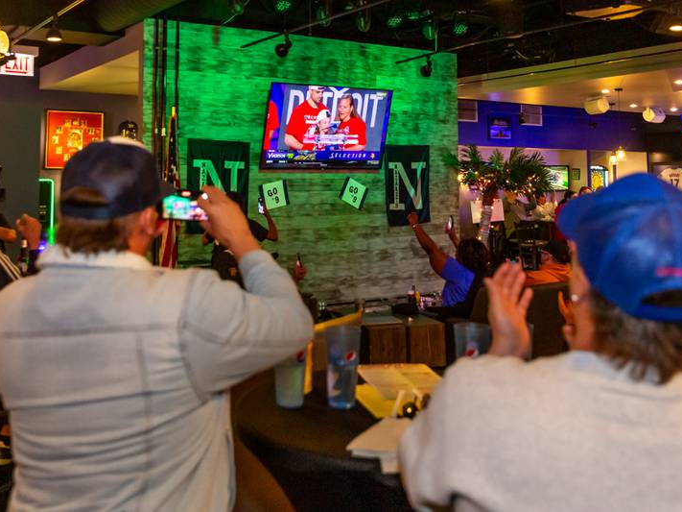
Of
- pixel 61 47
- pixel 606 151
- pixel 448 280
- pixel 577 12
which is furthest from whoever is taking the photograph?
pixel 606 151

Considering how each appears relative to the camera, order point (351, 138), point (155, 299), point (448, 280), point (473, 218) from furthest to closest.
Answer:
point (473, 218), point (351, 138), point (448, 280), point (155, 299)

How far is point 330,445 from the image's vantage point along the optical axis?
154cm

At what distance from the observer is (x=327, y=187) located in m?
7.87

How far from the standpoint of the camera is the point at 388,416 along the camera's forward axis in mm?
1699

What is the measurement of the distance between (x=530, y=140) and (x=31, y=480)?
581 inches

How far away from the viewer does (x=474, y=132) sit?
14.1m

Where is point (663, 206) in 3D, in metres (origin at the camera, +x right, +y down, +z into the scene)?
(0.49, -0.08, 1.00)

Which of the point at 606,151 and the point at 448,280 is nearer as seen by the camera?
the point at 448,280

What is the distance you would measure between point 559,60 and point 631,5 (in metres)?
5.17

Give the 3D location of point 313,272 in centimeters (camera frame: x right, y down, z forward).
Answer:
(-33, 19, 777)

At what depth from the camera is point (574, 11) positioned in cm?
630

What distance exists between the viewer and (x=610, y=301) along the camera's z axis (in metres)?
1.03

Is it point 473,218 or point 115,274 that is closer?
point 115,274

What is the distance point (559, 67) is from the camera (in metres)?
11.0

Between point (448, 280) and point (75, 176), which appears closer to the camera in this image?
point (75, 176)

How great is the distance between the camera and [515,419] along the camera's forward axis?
972mm

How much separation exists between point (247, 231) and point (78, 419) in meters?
0.53

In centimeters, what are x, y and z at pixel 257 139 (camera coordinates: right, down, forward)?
(-93, -129, 738)

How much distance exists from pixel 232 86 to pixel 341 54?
57.5 inches

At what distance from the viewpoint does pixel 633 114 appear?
655 inches

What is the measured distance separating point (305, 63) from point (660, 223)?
23.2ft

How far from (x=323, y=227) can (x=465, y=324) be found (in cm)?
606
